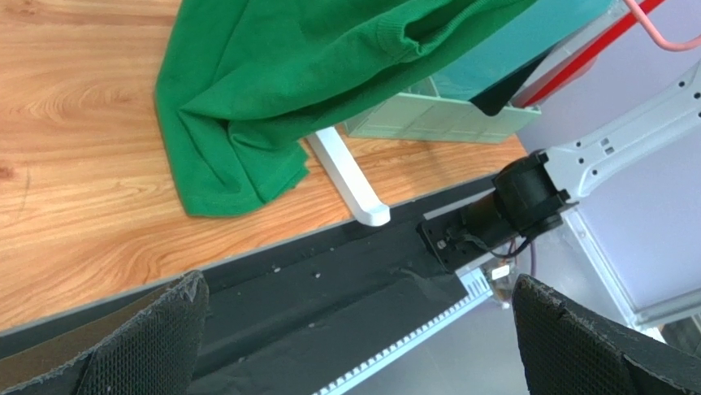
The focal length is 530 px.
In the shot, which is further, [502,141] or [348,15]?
[502,141]

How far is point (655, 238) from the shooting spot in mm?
828

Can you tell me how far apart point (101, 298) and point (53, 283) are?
34mm

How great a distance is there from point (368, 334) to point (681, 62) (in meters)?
0.622

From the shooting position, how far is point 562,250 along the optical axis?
824 mm

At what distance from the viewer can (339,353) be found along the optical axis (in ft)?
1.608

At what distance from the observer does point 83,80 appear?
0.474 m

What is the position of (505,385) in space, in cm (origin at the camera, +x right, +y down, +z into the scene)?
(18.1, 21.9, 60.2)

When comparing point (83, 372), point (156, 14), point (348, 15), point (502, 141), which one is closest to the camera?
point (83, 372)

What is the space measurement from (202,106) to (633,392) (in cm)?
46.1

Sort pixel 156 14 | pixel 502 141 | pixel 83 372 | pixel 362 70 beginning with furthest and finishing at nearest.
pixel 502 141, pixel 156 14, pixel 362 70, pixel 83 372

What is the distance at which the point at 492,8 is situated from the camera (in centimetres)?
34.5

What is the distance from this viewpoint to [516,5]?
1.123 ft

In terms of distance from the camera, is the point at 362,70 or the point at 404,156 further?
the point at 404,156

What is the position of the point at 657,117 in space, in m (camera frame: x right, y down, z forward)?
(0.301, -0.078, 0.509)

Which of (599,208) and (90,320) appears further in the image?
(599,208)

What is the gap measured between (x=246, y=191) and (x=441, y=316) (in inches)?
10.32

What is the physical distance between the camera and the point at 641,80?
0.806 metres

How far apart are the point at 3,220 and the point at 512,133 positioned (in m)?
0.684

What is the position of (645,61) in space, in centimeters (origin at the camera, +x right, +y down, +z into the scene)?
(45.0, -20.7, 79.5)

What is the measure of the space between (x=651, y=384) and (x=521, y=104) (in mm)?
732

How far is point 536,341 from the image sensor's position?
0.124 m

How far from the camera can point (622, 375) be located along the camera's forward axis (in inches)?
3.25
